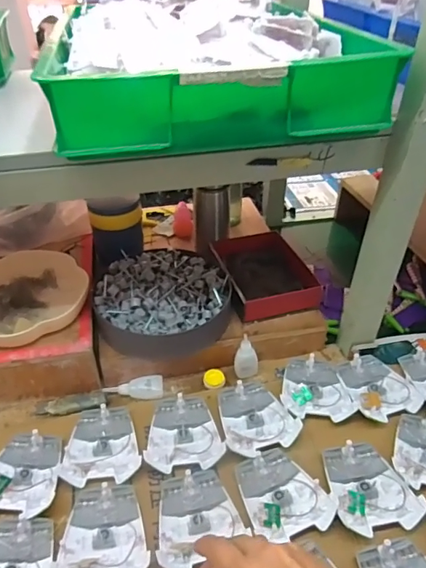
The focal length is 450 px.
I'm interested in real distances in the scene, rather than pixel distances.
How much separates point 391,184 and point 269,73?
220 millimetres

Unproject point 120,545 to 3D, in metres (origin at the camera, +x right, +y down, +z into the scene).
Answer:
(-0.103, 0.290, 0.491)

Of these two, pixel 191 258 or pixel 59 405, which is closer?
pixel 59 405

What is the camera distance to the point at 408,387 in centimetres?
65.1

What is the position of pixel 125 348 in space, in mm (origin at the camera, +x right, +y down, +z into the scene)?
(-127, 93, 649)

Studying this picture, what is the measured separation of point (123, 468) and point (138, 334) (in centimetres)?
17.6

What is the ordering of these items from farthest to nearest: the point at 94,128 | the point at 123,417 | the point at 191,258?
the point at 191,258
the point at 123,417
the point at 94,128

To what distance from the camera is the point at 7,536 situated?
489 mm

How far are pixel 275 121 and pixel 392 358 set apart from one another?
0.44 metres

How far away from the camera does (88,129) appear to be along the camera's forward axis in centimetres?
44.2

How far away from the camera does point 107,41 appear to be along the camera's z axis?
51.2 centimetres

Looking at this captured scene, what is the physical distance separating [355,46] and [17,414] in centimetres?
64.1

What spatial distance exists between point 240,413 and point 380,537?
21.8 cm

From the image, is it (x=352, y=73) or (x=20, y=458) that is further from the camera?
(x=20, y=458)

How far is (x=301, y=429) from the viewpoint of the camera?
1.935ft

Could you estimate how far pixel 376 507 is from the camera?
1.734 feet

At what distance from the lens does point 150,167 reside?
0.76 m

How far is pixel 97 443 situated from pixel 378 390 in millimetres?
397

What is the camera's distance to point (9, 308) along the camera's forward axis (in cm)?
65.3

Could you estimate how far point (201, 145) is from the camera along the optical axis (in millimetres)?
467

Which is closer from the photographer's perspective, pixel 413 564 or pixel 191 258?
pixel 413 564

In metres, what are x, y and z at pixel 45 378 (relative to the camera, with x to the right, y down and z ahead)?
(-0.240, 0.135, 0.636)

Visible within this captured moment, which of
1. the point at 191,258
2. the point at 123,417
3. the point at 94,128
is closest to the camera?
the point at 94,128
